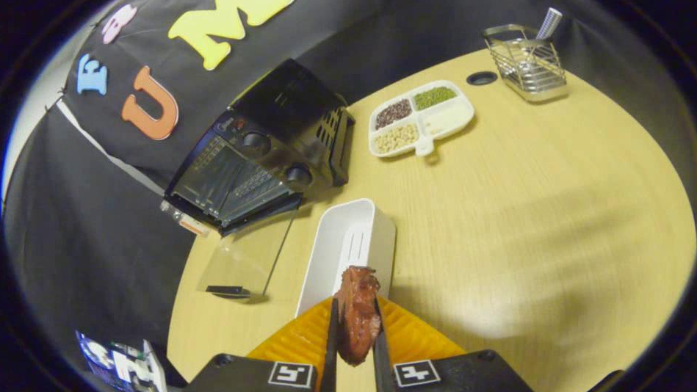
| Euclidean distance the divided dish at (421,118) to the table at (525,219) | 22.2 centimetres. |
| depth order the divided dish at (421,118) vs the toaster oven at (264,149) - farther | The divided dish. |
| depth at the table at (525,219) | 15.9 centimetres. |
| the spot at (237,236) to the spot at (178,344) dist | 47.4 centimetres. |
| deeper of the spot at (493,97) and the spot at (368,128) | The spot at (368,128). |
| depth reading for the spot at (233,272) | 40.2 centimetres. |
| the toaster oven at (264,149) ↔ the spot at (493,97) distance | 32.0 centimetres. |
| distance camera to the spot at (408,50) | 46.7 centimetres. |
